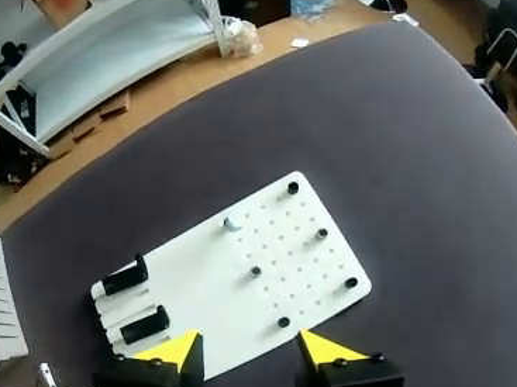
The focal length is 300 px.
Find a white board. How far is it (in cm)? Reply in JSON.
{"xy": [248, 269], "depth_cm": 31.6}
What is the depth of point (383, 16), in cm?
137.7
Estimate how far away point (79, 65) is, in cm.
131.3
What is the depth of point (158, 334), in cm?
30.7
